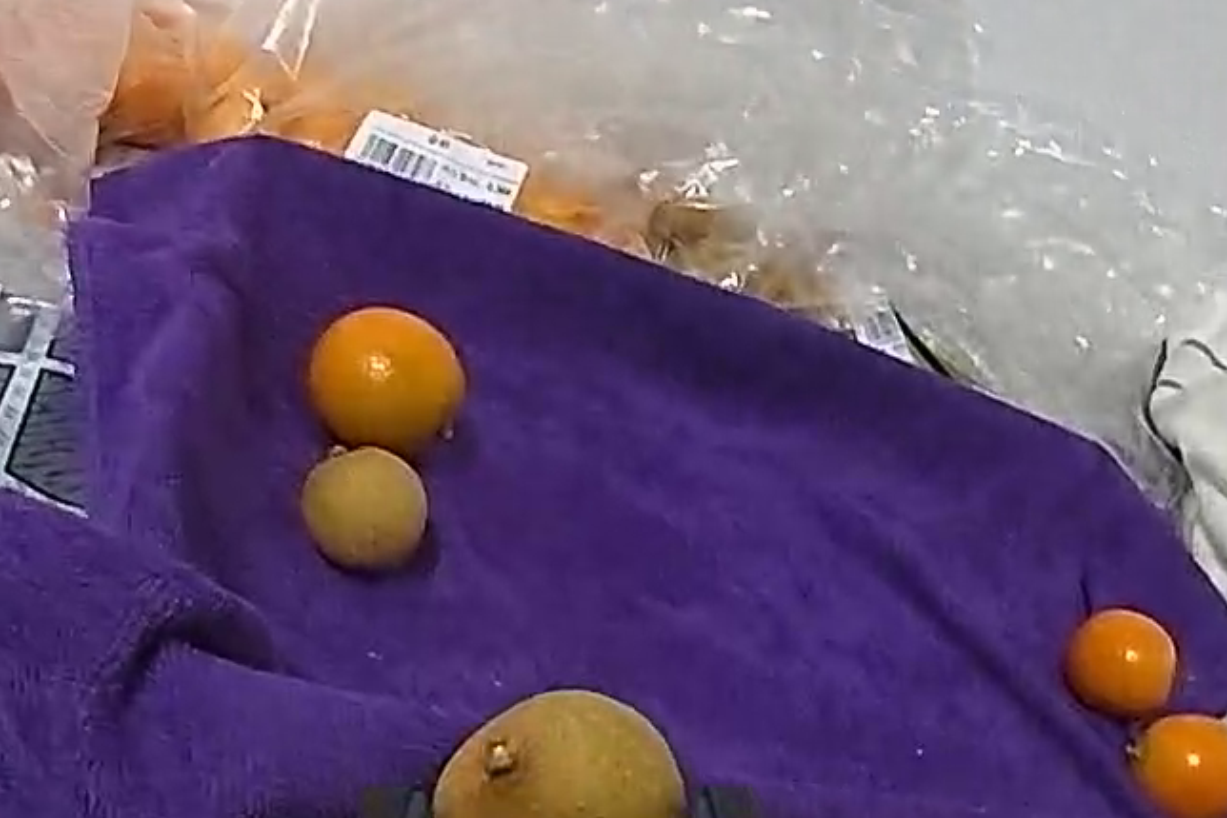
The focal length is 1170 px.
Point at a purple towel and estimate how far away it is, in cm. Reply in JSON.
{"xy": [728, 532], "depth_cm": 30.6}
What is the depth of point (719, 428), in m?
0.353
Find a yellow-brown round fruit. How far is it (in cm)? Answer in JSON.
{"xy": [557, 811], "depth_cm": 11.7}
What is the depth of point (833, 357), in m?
0.369
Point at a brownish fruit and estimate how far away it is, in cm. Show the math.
Position in the image: (362, 506)
Opposite edges: (301, 511), (429, 511)
Apparent span = 429 − 301 = 128 px
True span ≈ 2.5 cm
Distance = focal length × true span ÷ apparent span = 1170 × 2.5 ÷ 128 = 22.9 cm
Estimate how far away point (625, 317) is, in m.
0.343
